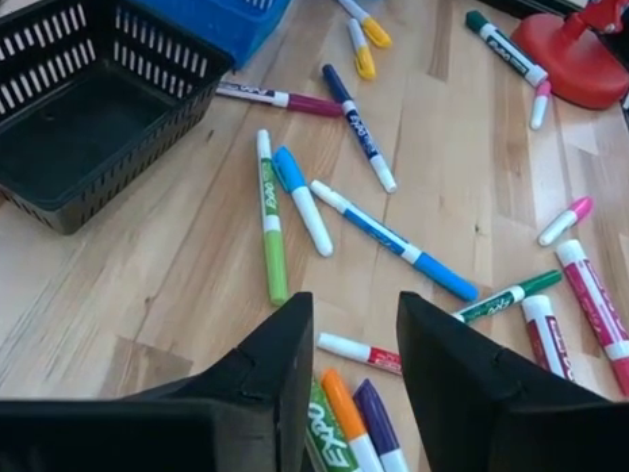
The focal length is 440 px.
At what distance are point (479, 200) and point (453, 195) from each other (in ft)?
0.08

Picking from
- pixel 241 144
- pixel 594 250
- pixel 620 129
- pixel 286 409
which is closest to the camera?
pixel 286 409

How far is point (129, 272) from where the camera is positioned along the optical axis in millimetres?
245

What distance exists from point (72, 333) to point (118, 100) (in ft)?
0.56

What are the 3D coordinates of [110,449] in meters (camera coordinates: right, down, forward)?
(-0.017, 0.018, 0.036)

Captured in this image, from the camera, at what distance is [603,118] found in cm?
50.0

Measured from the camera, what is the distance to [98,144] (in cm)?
28.4

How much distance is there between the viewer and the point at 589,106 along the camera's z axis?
0.49m

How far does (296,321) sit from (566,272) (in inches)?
12.78

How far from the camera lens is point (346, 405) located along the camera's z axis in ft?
0.75

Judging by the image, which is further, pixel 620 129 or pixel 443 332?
pixel 620 129

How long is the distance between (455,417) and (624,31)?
667 millimetres

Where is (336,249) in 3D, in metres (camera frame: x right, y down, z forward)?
(0.014, 0.009, 0.293)

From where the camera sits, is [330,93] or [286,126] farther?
[330,93]

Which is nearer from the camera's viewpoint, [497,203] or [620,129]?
[497,203]

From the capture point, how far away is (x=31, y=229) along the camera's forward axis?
24.2cm

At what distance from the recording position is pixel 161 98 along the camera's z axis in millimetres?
319

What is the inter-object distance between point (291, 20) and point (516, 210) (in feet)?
0.90

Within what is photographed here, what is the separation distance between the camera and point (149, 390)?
0.21 m

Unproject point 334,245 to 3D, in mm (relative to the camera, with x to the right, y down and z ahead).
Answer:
(14, 6, 294)

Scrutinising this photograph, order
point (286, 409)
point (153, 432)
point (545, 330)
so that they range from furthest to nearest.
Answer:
point (545, 330), point (286, 409), point (153, 432)

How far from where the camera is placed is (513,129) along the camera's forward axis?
17.00 inches

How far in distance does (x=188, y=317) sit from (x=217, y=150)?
125mm
